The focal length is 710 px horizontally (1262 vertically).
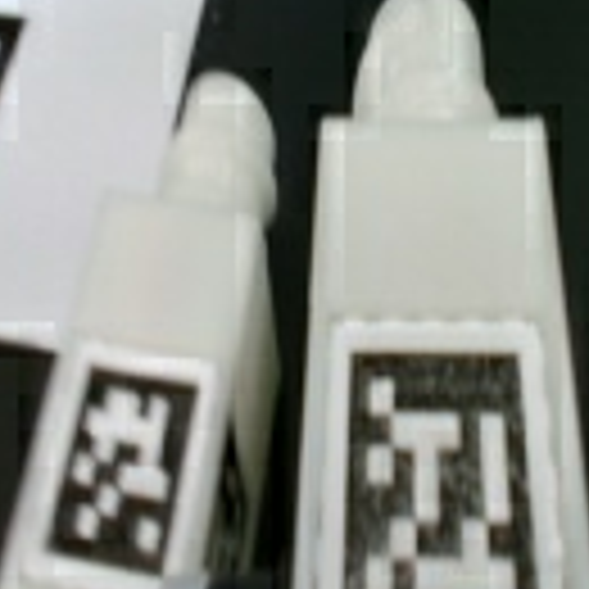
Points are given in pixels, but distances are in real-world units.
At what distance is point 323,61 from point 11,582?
10.9 cm

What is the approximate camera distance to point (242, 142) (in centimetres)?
15.2

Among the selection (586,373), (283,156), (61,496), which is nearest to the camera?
(61,496)

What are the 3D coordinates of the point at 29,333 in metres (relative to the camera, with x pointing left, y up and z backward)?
(0.059, -0.005, -0.170)

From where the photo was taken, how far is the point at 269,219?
0.524ft

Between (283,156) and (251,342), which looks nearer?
(251,342)

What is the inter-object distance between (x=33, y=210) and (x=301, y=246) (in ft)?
0.21

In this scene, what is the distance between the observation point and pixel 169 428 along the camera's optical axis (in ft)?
0.40

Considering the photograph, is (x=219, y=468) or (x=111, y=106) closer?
(x=219, y=468)

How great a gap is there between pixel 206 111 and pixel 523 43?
89 mm

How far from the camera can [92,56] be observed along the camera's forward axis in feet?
0.66

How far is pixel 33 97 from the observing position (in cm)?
19.7

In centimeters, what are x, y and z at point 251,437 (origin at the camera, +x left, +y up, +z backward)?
(0.8, -1.5, -13.9)

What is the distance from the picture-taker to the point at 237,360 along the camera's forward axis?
12.7cm

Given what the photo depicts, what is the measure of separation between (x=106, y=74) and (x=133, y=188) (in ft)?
0.09

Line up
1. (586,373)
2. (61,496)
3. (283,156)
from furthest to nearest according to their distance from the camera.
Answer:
(283,156), (586,373), (61,496)

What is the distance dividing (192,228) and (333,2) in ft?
0.27

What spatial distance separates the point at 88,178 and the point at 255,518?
2.79 inches

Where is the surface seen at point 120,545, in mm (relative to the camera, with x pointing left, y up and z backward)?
(26, -22, -116)

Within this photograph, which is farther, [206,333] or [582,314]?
[582,314]

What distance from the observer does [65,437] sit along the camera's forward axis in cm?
12.4

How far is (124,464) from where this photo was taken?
12.1 cm

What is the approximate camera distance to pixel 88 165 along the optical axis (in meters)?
0.19
